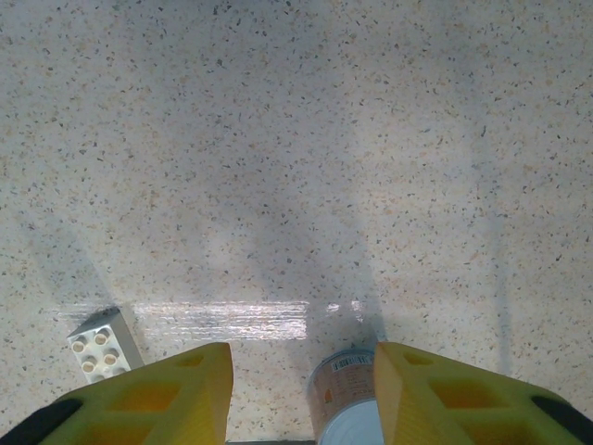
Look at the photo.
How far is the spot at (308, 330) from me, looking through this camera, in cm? 27.9 cm
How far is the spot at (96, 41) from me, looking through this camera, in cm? 23.2 cm
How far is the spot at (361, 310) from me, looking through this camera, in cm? 27.9 cm
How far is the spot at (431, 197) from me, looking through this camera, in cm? 26.7 cm
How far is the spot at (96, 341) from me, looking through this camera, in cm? 24.5 cm
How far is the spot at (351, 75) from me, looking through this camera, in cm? 24.7 cm
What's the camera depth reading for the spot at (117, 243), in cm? 25.7 cm
